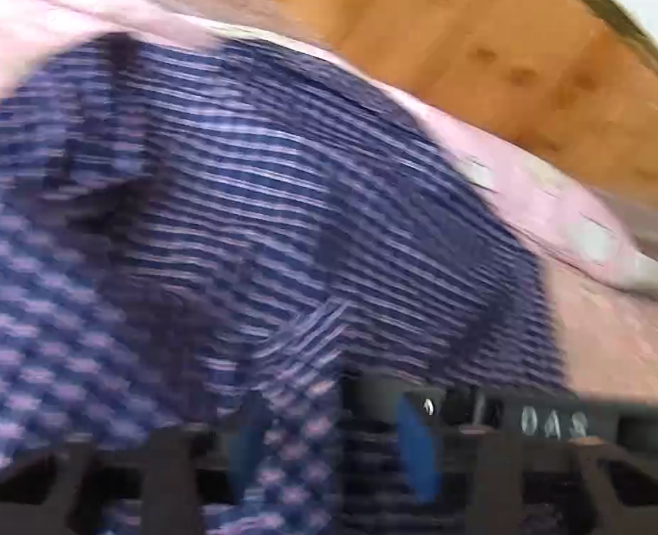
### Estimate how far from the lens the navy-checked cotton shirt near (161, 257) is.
24.1 centimeters

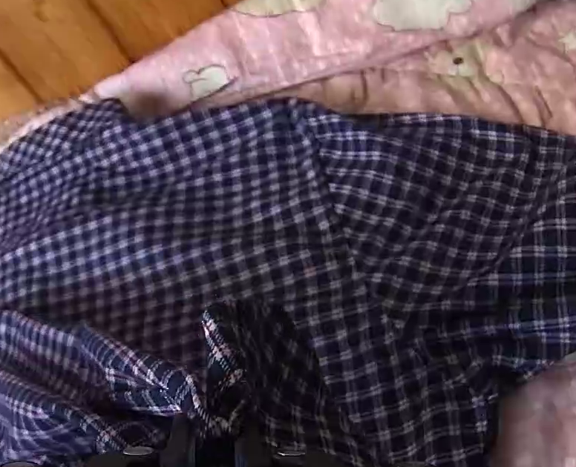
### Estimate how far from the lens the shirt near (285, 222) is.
29.8 centimeters

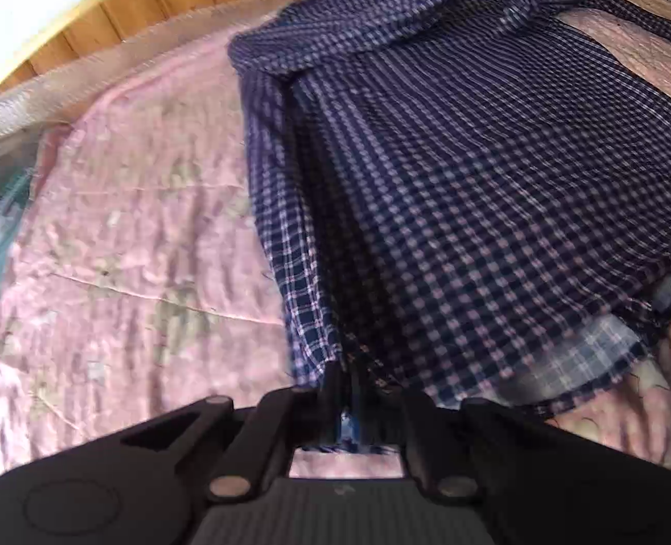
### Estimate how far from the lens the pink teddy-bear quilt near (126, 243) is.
32.9 centimeters

